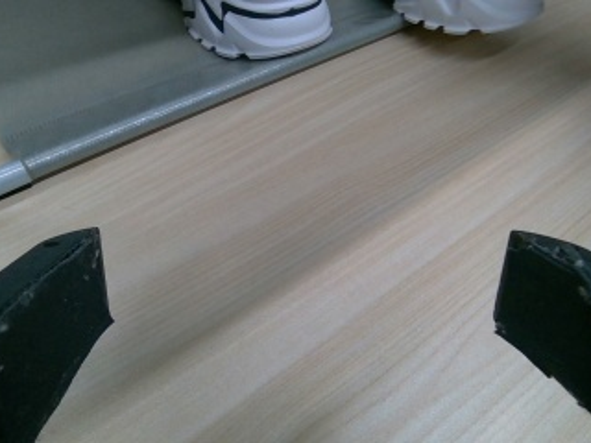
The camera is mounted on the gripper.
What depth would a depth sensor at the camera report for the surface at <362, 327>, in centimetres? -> 16.2 centimeters
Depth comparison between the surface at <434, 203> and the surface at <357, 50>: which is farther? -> the surface at <357, 50>
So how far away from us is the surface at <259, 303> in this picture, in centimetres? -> 16.0 centimeters
